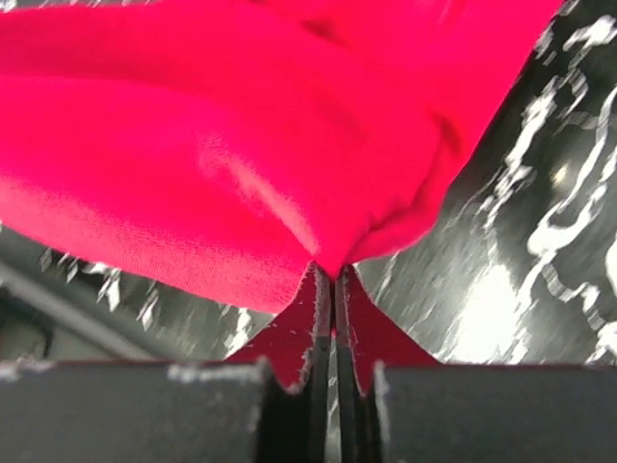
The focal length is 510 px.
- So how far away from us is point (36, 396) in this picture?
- 0.035 m
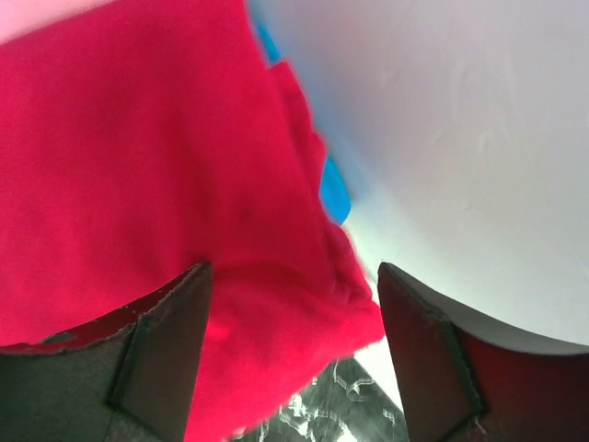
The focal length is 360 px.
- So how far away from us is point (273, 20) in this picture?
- 0.174 m
